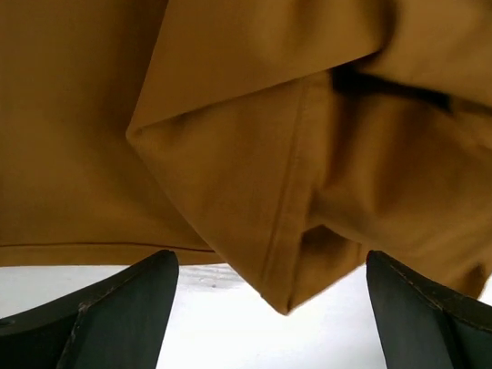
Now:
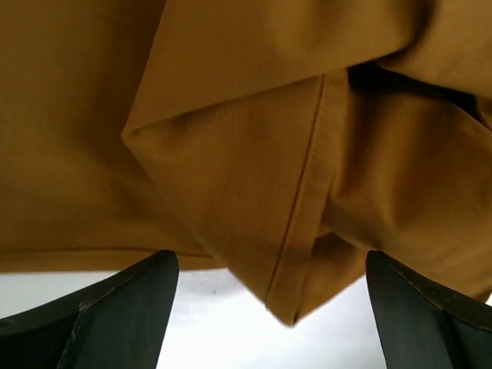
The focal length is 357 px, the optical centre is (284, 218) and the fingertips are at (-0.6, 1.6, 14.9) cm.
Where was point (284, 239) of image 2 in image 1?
[274, 229]
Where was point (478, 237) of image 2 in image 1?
[452, 224]
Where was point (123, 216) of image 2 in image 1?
[129, 211]
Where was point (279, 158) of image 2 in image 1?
[268, 154]
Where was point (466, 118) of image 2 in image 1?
[439, 115]
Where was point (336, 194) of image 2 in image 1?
[321, 187]
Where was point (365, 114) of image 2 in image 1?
[346, 112]
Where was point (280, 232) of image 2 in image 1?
[270, 224]
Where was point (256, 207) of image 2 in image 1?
[248, 199]
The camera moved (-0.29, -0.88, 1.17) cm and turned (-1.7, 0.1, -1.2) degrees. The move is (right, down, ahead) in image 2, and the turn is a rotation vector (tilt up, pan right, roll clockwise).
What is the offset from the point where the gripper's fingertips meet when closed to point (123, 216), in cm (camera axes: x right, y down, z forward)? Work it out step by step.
In image 1: (129, 211)
Lens distortion: small
With the camera's turn undone = (129, 211) rotated by (1.7, -0.1, 1.2) degrees = (128, 197)
Shift in y = 197 − 216 = -19 px
Pixels from centre = 197 − 218 = -21 px
Depth = (focal length × move down − pixels from centre × move ahead) ÷ shift = (357 × (-0.88) − (-21) × 1.17) ÷ (-19) = (-314.16 − (-24.57)) ÷ (-19) = -289.59 ÷ (-19) = 15.2 cm
Right of the camera = (x − centre x) × depth ÷ focal length = (123 − 284) × 15.2 ÷ 357 = -6.9 cm
Down from the camera = (y − centre y) × depth ÷ focal length = (216 − 218) × 15.2 ÷ 357 = -0.1 cm
Offset = (right, down, depth) − fingertips = (-6.9, -0.1, 15.2) − (-0.6, 1.6, 14.9) = (-6.3, -1.7, 0.3) cm
Would the fingertips close on that exact spot? no
